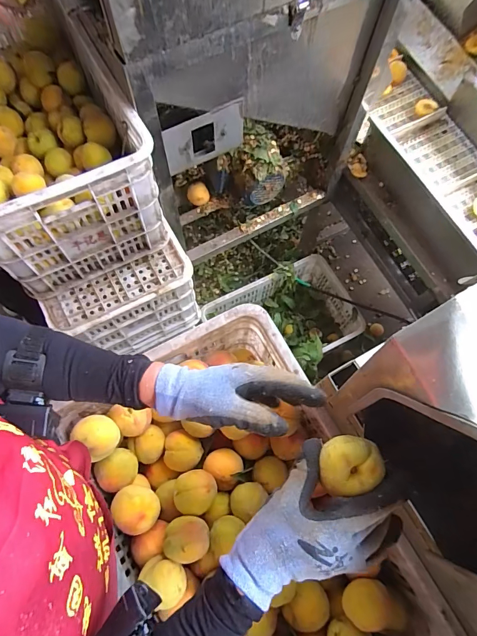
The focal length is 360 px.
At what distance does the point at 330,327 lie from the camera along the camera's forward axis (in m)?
1.518

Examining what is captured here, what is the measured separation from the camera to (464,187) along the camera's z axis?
1.294 m

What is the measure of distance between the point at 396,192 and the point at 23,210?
1.145m

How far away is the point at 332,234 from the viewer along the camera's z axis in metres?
1.802

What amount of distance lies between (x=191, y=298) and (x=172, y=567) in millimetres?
684

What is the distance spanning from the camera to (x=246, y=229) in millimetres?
1265

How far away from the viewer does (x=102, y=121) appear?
2.687 ft

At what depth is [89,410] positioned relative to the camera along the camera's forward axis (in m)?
0.534

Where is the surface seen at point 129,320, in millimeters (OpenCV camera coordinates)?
(-279, 19, 918)

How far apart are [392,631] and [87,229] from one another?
2.795 ft

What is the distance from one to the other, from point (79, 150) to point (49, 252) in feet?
0.736

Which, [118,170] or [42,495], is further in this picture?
[118,170]

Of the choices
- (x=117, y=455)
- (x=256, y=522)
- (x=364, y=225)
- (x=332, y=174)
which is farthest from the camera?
(x=364, y=225)

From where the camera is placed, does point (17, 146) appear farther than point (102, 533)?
Yes

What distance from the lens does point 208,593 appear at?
286 millimetres

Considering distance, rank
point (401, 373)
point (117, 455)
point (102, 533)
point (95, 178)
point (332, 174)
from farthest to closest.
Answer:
point (332, 174) > point (95, 178) > point (117, 455) > point (102, 533) > point (401, 373)

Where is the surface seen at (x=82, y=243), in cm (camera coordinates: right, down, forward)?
(-31.8, -14.2, 75.5)

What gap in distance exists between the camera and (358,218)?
55.14 inches

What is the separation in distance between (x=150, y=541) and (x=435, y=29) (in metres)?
1.792

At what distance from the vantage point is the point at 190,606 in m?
0.288

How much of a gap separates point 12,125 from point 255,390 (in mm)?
849

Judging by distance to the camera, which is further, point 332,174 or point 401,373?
point 332,174

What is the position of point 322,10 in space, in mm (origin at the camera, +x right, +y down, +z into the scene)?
(158, -560, 755)
